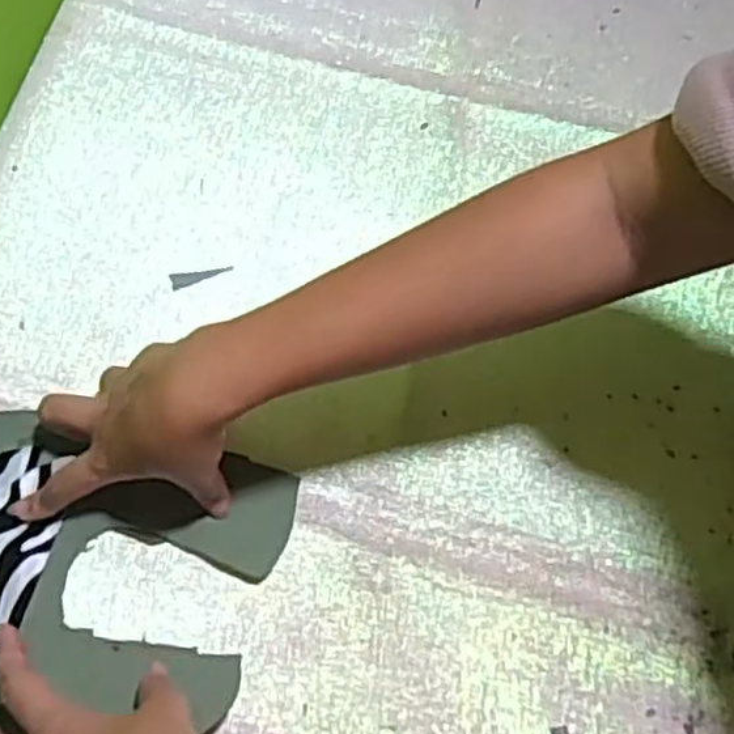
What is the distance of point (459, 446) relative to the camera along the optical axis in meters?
0.508

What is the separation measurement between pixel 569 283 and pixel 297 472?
19.5 cm

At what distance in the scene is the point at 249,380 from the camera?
1.252ft

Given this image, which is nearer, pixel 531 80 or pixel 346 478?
pixel 346 478

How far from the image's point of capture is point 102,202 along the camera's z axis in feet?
1.683

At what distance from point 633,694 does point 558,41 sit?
0.376m

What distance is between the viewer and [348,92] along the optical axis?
0.540m

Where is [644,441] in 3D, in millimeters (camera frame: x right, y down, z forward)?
(150, 35, 516)

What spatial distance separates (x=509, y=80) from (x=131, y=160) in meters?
0.248

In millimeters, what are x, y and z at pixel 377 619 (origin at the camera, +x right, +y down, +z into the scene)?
(3, 121, 485)

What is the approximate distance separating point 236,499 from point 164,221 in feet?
0.545

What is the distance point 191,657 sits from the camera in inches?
18.32

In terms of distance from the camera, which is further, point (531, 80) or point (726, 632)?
point (531, 80)

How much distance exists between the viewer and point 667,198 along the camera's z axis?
346 mm

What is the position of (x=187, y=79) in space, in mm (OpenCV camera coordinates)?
(-116, -186, 534)

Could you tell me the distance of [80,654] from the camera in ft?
1.496

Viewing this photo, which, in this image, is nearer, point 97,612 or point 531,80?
point 97,612

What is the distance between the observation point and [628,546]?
504 millimetres

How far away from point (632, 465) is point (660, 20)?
292 mm

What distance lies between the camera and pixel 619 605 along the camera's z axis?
499mm

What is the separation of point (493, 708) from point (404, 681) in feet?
0.147
